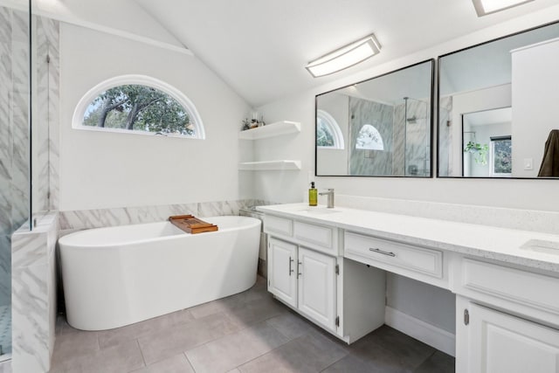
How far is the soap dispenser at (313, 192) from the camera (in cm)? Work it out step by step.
Opposite edges: (313, 181), (313, 206)
Actual span ≈ 23.4 cm
Span in pixels = 206 - 181 = 25 px
Focal length ≈ 280 px
Depth = focal length · actual span / span in pixels = 280 · 23.4 / 25 = 262.1 cm
